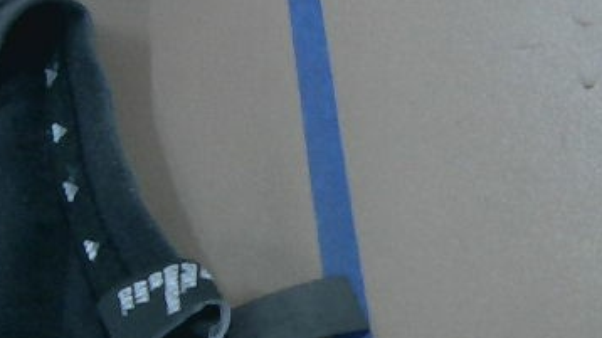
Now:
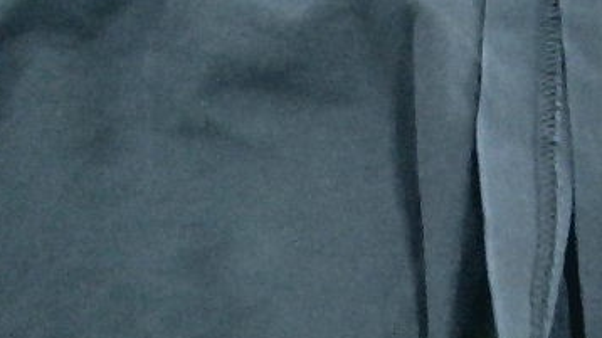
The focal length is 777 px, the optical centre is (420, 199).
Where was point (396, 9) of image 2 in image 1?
out of view
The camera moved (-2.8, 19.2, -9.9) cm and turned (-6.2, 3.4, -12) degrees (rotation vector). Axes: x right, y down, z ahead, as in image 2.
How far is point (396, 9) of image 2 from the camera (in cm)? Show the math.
Match in image 1: out of view, so can't triangulate
Depth ~ 22.9 cm
